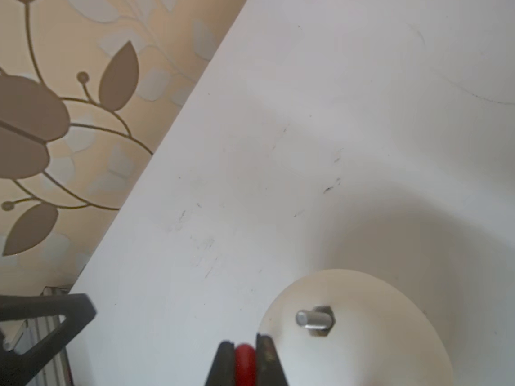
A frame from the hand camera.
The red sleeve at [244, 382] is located 2.1 cm from the end effector's fingertips.
